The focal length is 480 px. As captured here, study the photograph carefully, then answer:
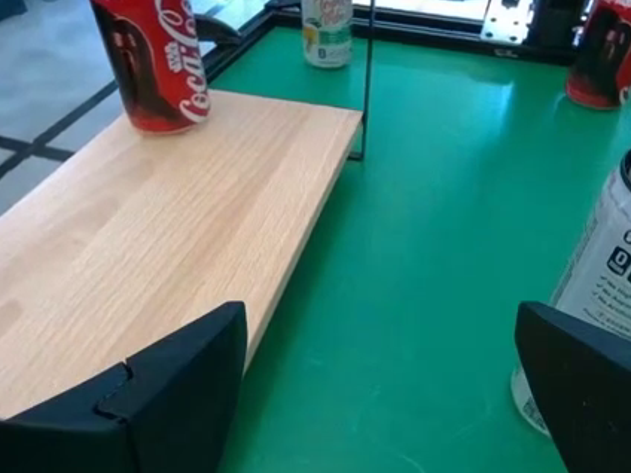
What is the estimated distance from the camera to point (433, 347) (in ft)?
1.03

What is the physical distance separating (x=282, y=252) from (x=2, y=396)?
0.17 m

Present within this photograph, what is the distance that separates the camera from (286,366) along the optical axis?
308 millimetres

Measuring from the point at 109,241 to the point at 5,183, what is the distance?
1.80 m

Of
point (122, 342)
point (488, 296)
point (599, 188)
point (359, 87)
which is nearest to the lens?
point (122, 342)

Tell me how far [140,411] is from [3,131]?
2444mm

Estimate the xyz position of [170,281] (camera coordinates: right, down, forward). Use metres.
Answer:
(-0.088, 0.028, 0.297)

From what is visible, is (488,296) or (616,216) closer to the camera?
(616,216)

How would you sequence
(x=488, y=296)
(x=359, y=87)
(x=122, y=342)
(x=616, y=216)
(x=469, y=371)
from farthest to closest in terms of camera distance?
(x=359, y=87)
(x=488, y=296)
(x=469, y=371)
(x=122, y=342)
(x=616, y=216)

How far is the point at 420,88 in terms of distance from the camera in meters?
0.56

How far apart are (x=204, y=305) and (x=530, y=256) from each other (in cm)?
24.9

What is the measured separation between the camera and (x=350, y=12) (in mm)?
541

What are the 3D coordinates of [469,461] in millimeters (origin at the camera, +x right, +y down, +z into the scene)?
(85, 124, 259)

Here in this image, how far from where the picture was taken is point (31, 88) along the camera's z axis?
2.38 metres

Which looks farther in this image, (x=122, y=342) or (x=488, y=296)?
(x=488, y=296)

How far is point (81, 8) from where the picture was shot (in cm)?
320.2

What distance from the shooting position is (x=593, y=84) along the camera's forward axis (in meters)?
0.50

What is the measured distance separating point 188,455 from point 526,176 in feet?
1.41

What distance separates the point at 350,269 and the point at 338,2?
320 millimetres

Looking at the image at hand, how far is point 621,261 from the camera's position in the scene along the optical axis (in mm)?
172

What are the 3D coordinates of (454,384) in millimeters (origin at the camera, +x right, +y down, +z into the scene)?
(87, 92, 295)

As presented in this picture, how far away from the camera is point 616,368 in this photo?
7.1 centimetres
